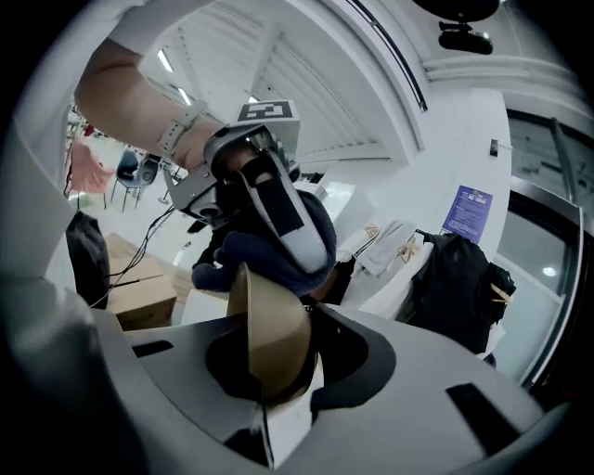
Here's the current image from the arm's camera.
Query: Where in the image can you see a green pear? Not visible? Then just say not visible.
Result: not visible
Query: What is the depth value of the bowl in cm? Just the number. Not visible? Then just say not visible.
Result: 7.1
Query: Can you see the cloth? Reply YES or NO.
Result: YES
Query: Estimate depth: the spot at column 323, row 214. In cm, please. Just the number.
Result: 11.7
